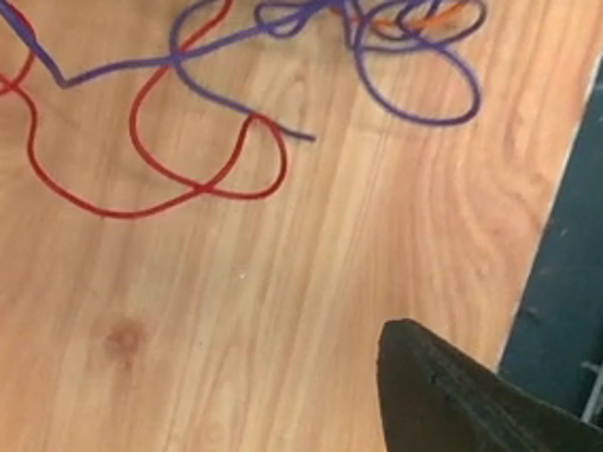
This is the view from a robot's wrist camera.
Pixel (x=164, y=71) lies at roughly 26.6 centimeters from the camera.
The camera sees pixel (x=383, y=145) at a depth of 27.4 centimeters.
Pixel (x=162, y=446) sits 30.2 centimeters from the camera.
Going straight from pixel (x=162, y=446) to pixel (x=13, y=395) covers 5.2 centimeters.
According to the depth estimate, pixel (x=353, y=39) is 26.4 centimeters from the camera.
